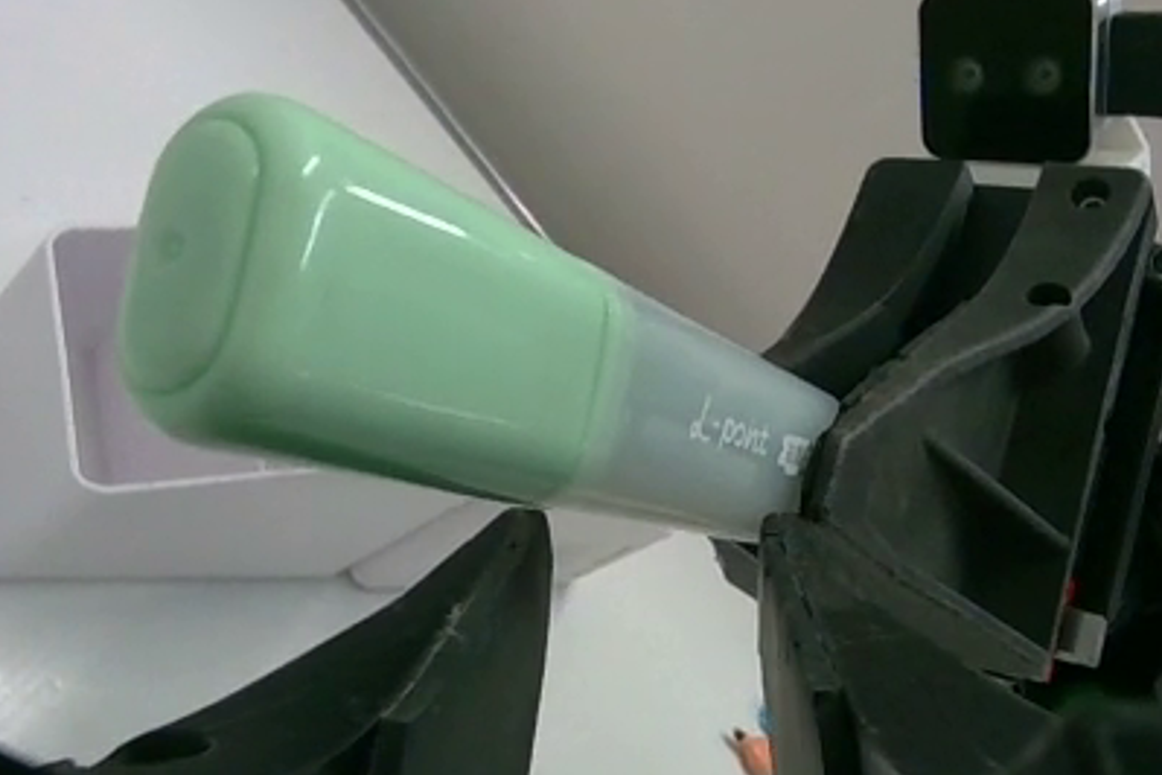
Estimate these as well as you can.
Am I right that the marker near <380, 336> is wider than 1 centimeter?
yes
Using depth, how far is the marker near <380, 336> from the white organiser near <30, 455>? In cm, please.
Roughly 30.1 centimeters.
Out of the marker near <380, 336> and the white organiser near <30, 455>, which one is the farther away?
The white organiser, by depth.
